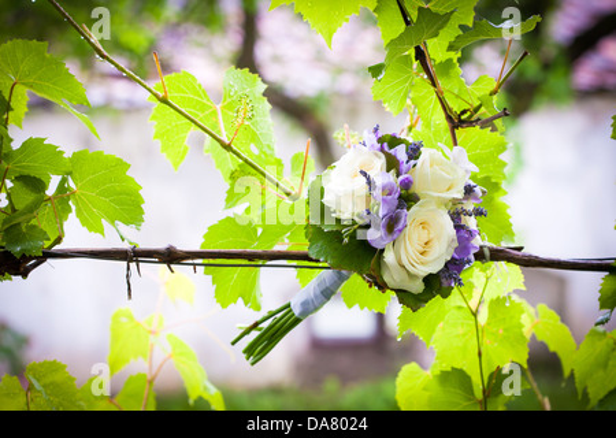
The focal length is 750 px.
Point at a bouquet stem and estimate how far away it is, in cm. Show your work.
Location: (290, 315)
Opposite edges: (242, 352), (345, 271)
Span in pixels = sqrt((345 - 242)^2 + (352 - 271)^2) = 131 px
Real span: about 12.8 cm
Depth = focal length * real span / span in pixels = 750 * 12.8 / 131 = 73.3 cm
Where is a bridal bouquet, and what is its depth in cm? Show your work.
Location: (388, 225)
Opposite edges: (245, 351), (467, 156)
Span in pixels = sqrt((467 - 245)^2 + (351 - 156)^2) = 295 px
Real span: about 25.5 cm
Depth = focal length * real span / span in pixels = 750 * 25.5 / 295 = 64.8 cm
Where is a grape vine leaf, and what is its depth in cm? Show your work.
Location: (218, 121)
Opposite edges: (154, 108), (273, 132)
Span in pixels = sqrt((273 - 154)^2 + (132 - 108)^2) = 121 px
Real span: about 13.1 cm
Depth = focal length * real span / span in pixels = 750 * 13.1 / 121 = 81.2 cm
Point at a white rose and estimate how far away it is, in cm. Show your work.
Location: (419, 247)
Opposite edges: (393, 288), (444, 208)
Span in pixels = sqrt((444 - 393)^2 + (288 - 208)^2) = 95 px
Real span: about 8.0 cm
Depth = focal length * real span / span in pixels = 750 * 8.0 / 95 = 63.2 cm
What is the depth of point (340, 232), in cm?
66.3
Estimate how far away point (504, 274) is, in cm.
88.2
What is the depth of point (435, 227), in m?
0.64
